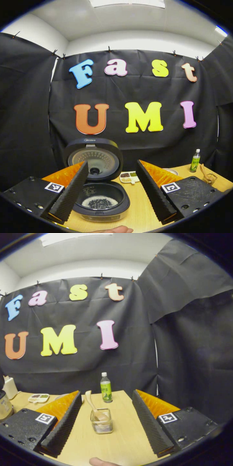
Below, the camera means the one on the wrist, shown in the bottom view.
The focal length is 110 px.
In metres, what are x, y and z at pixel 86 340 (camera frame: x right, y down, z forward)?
(-0.259, -0.088, 0.862)

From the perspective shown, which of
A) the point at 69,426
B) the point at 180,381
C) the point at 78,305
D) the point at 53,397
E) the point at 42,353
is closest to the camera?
the point at 69,426

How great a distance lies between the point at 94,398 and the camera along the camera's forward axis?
2.012ft

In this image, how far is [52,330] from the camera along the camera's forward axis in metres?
0.785

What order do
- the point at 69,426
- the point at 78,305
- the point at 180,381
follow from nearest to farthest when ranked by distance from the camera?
the point at 69,426
the point at 180,381
the point at 78,305

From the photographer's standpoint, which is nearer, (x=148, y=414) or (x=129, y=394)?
(x=148, y=414)

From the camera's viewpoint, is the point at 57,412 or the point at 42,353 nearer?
the point at 57,412

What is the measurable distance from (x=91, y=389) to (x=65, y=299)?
1.006 meters

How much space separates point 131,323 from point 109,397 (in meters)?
0.725

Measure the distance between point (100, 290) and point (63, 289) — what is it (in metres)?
0.389

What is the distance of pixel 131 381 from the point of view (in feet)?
2.938

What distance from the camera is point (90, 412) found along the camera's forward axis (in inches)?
16.98

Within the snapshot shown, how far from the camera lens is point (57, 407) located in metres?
0.081

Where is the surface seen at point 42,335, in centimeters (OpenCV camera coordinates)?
(-65.5, -14.3, 75.3)

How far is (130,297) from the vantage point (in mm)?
930

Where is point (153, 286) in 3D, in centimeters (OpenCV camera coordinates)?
(36.3, -65.0, 73.9)

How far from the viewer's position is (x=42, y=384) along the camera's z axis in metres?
0.701

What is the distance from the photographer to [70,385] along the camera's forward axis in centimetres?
79.8

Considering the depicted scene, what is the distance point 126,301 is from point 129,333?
372mm

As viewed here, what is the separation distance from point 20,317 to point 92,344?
33.33 inches

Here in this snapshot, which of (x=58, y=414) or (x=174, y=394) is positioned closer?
(x=58, y=414)

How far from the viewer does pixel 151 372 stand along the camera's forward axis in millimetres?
913

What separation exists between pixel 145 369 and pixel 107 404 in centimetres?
51.5
